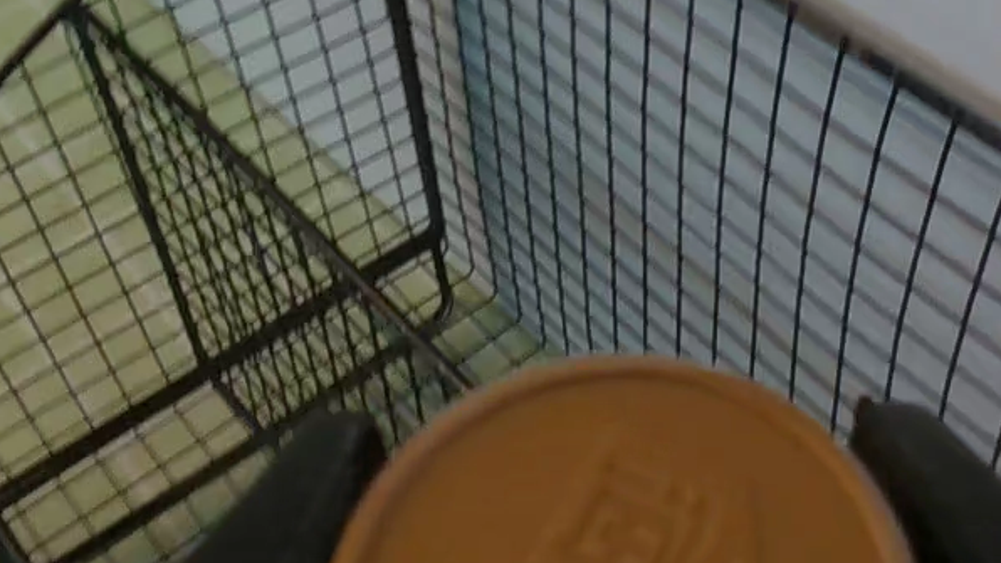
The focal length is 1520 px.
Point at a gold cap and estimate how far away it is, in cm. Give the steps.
Location: (620, 541)
Edge pixels: (345, 526), (901, 526)
Apparent size = 901 - 345 = 556 px
Physical size: about 3.4 cm
Distance = focal length * physical size / apparent size = 1520 * 3.4 / 556 = 9.3 cm
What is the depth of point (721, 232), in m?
0.38
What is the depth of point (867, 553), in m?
0.09
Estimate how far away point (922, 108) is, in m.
0.30
